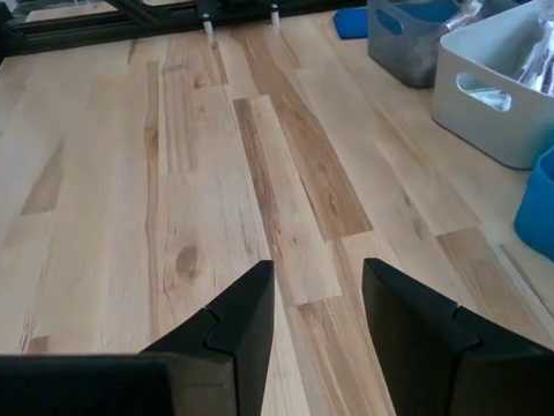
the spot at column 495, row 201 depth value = 31.7 cm
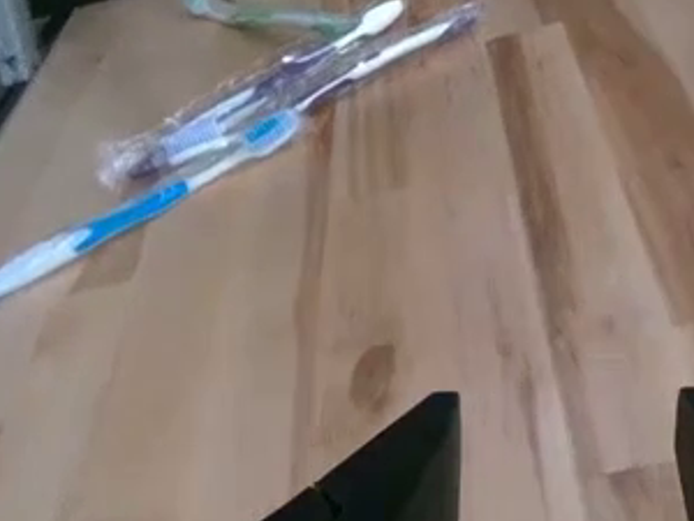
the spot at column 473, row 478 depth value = 23.1 cm
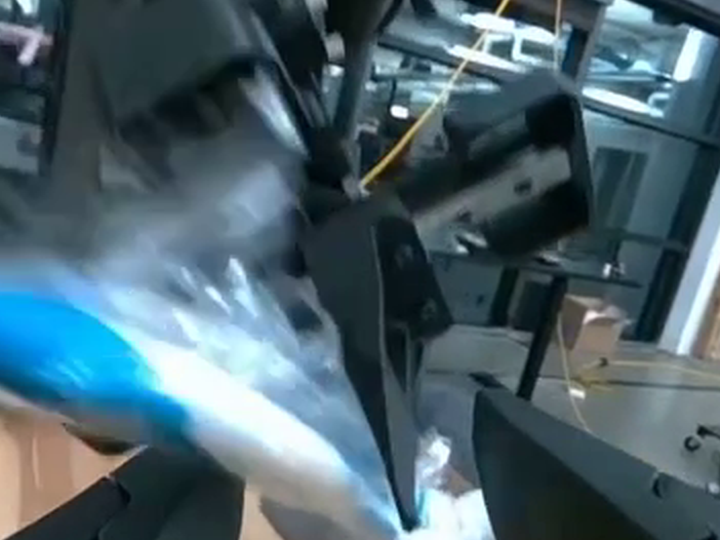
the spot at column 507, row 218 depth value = 21.8 cm
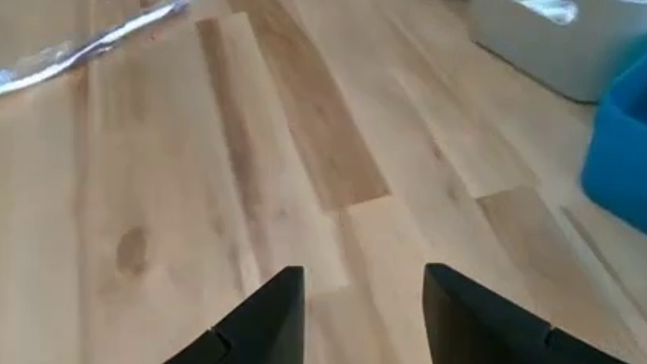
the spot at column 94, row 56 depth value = 40.1 cm
